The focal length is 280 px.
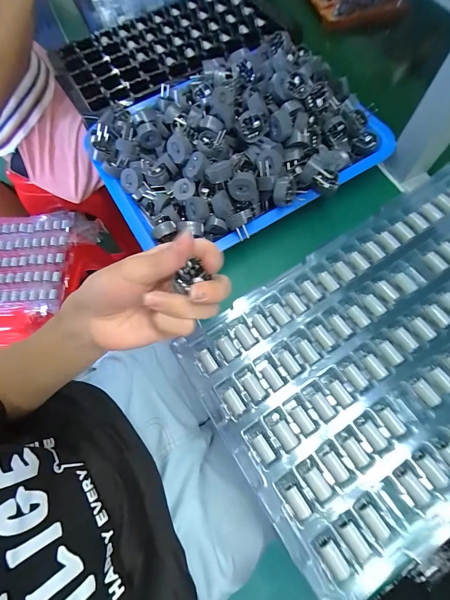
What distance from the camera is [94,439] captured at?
32.2 centimetres

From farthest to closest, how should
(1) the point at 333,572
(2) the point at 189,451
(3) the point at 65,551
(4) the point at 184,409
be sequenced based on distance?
(4) the point at 184,409, (2) the point at 189,451, (3) the point at 65,551, (1) the point at 333,572

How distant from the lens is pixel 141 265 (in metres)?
0.192

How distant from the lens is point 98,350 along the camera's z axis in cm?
23.5

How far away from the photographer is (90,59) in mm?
451

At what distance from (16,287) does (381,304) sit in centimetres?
69.3

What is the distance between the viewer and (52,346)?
0.825ft

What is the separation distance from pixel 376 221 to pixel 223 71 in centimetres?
25.7

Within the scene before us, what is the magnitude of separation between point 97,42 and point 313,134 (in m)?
0.456

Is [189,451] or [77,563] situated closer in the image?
[77,563]

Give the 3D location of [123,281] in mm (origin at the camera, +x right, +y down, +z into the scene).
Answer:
(-70, -13, 193)

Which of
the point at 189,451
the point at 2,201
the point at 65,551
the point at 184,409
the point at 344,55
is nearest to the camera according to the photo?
the point at 65,551

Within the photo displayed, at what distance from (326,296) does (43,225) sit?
67.8 cm

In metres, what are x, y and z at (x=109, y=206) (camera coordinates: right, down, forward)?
(-0.341, -0.276, 0.828)

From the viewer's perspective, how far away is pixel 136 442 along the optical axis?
354mm

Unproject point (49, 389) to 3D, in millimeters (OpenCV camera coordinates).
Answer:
(-170, 87, 271)

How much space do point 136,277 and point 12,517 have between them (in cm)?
21.5

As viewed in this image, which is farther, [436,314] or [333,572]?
[436,314]

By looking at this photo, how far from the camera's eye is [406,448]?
223 millimetres

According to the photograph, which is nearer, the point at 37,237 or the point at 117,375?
the point at 117,375

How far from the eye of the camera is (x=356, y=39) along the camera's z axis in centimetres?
51.6

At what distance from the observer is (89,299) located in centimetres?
21.2

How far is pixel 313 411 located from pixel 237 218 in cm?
19.9
